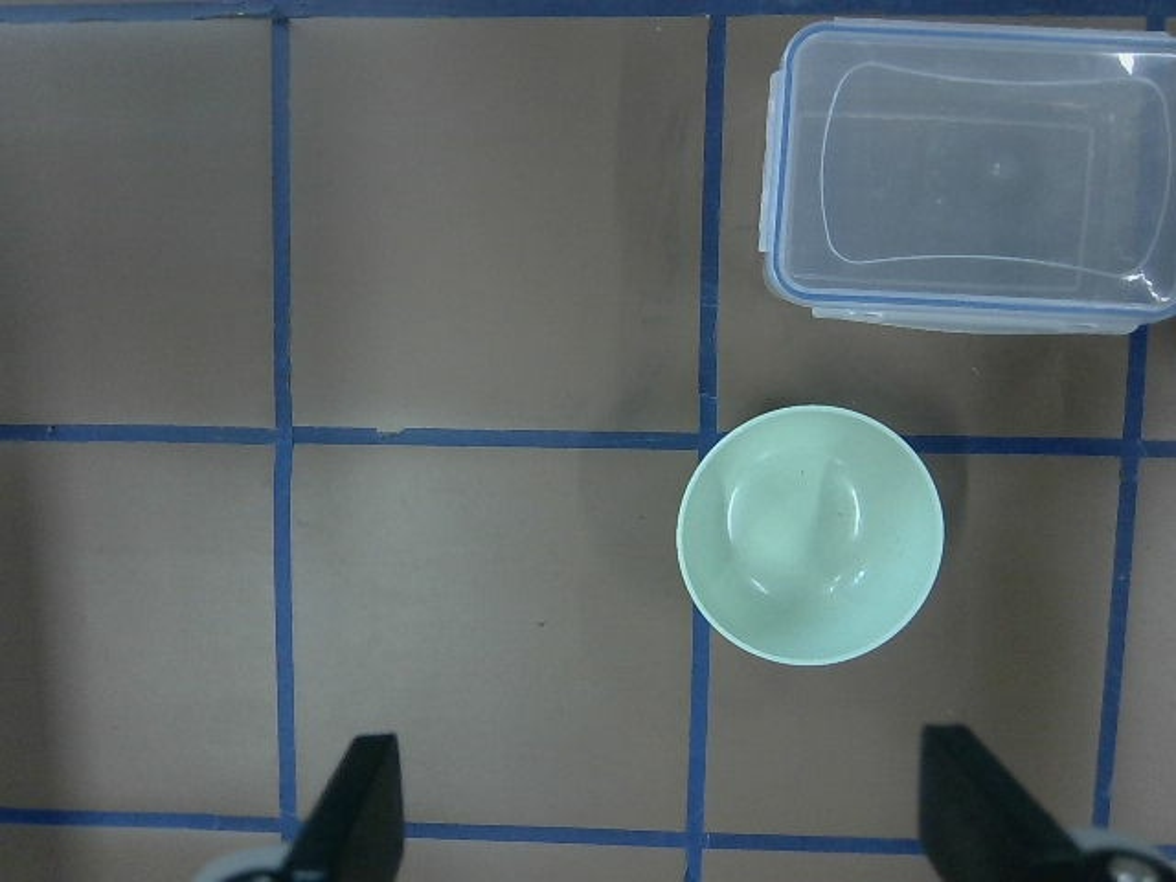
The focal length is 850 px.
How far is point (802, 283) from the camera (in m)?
0.399
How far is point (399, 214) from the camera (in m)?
0.478
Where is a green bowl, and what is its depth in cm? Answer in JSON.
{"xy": [811, 519], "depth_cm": 47.8}
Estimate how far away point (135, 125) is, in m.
0.478
